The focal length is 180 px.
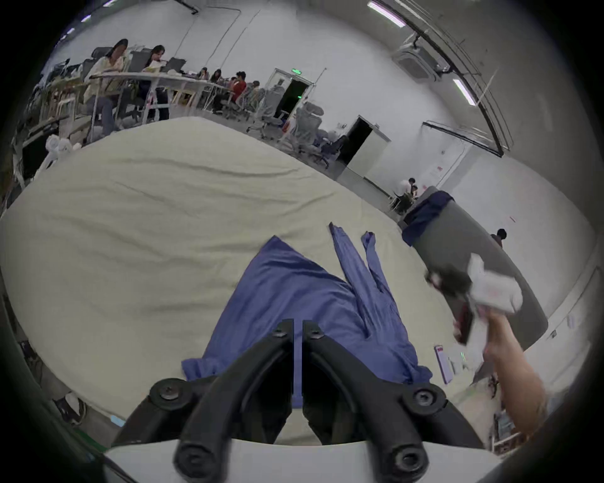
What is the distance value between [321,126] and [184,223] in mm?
7042

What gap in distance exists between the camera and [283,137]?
151.41 inches

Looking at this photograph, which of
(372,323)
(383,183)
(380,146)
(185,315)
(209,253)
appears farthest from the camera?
(383,183)

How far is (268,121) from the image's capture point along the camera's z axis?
3.19m

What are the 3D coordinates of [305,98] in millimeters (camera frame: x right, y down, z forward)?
(116, -5211, 5112)

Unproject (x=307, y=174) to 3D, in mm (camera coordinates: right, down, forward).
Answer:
(33, -421, 1056)

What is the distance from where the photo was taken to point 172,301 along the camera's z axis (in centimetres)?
22.4

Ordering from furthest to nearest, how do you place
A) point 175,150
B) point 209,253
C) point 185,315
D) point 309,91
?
1. point 309,91
2. point 175,150
3. point 209,253
4. point 185,315

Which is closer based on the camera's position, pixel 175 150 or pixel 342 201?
pixel 175 150

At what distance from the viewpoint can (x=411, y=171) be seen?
21.973ft

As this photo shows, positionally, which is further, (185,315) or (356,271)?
(356,271)

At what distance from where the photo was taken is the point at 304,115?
7.683ft

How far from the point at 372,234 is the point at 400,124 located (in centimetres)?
760.2

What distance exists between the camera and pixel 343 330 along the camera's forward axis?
0.36 metres

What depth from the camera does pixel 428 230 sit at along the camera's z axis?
117.1 centimetres

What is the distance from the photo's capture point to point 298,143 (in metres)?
2.69

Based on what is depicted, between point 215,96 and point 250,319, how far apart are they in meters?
5.06

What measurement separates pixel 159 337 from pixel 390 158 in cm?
831.6

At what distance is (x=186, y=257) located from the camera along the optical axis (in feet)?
0.95

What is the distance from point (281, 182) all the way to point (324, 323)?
59.7 cm

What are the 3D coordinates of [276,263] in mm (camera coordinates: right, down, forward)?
(-58, 48, 403)

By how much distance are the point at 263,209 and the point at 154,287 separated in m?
0.37

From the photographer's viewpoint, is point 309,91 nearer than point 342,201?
No
